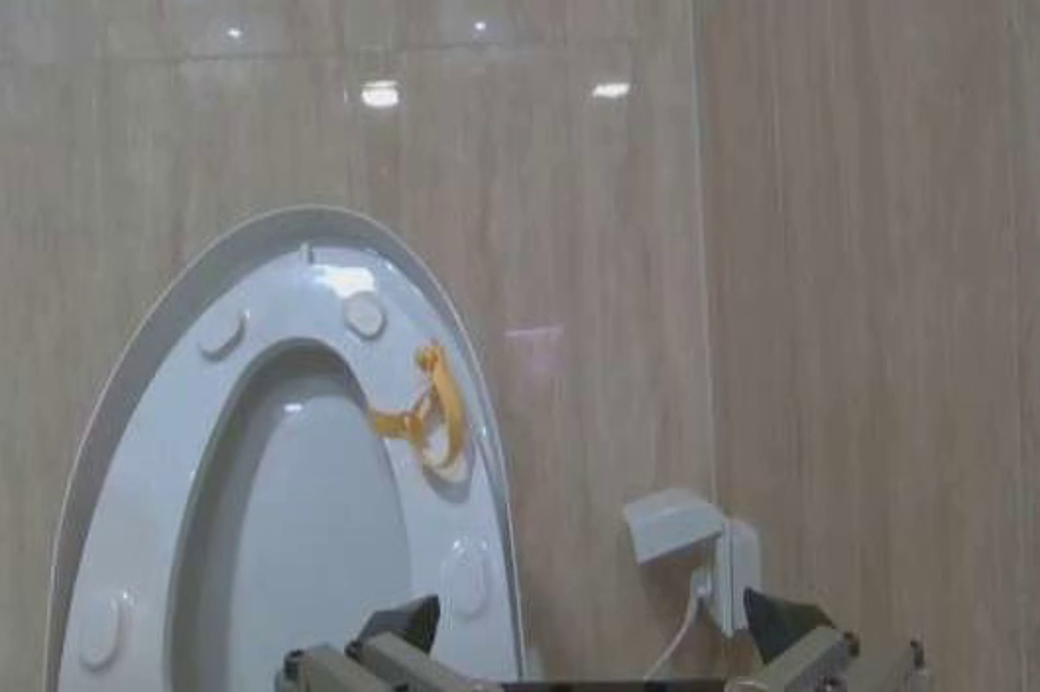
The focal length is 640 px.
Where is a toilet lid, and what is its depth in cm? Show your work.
Location: (242, 516)
Endpoints: (56, 546), (510, 541)
Span in the image = sqrt((510 - 56)^2 + (546 - 541)^2) = 454 px
Physical span ≈ 36.6 cm
Depth = focal length * physical span / span in the image = 640 * 36.6 / 454 = 51.6 cm
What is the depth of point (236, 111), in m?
0.81
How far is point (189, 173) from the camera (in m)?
0.81
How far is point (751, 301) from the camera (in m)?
0.73
